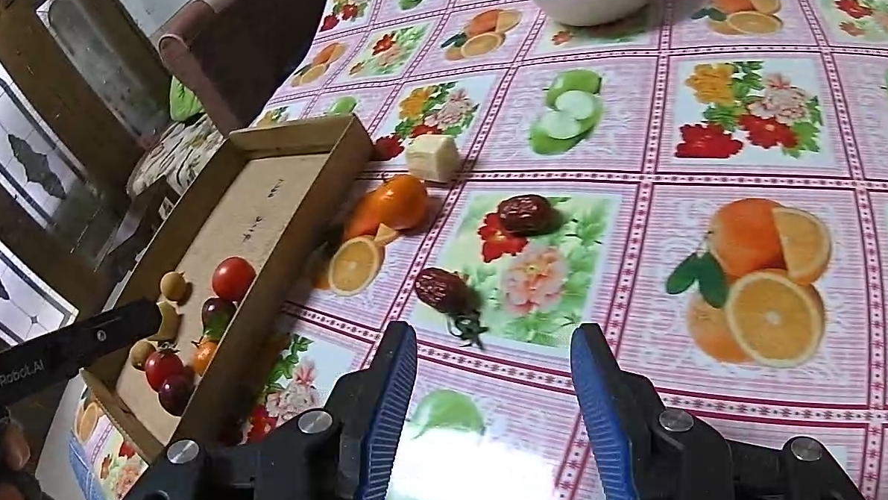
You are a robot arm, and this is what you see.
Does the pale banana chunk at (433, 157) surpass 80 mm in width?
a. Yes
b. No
b.
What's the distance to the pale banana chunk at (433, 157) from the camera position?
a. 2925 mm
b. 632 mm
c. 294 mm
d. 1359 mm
c.
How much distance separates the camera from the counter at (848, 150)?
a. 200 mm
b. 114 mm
a.
